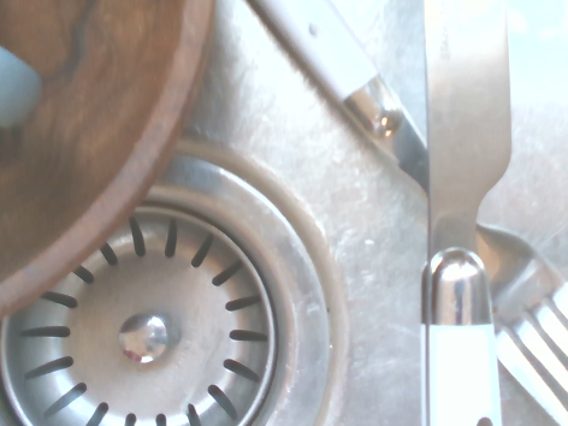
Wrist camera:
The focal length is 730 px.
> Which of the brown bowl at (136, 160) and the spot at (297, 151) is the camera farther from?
the spot at (297, 151)
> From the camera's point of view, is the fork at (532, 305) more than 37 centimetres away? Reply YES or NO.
NO
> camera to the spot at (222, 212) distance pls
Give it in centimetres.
20.5 centimetres
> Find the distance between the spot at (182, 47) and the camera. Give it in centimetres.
14.9 centimetres
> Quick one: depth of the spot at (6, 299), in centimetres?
14.8 centimetres
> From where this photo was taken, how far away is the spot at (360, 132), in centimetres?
20.2 centimetres
